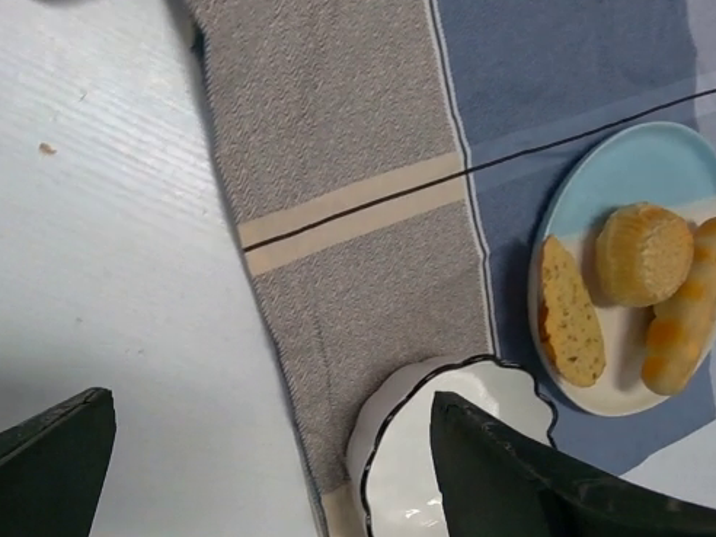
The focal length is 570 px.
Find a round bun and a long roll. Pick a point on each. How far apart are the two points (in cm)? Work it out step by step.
Round bun: at (645, 242), depth ≈ 35.5 cm
Long roll: at (681, 326), depth ≈ 37.9 cm
Offset across the image ≈ 6.6 cm
Depth offset = 37.9 - 35.5 = 2.4 cm
Distance = sqrt(offset across the image^2 + depth offset^2) = sqrt(6.6^2 + 2.4^2) = 7.0 cm
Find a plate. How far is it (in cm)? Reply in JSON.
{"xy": [655, 162], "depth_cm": 39.5}
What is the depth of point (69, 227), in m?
0.267
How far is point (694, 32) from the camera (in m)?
0.393
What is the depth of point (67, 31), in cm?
25.1
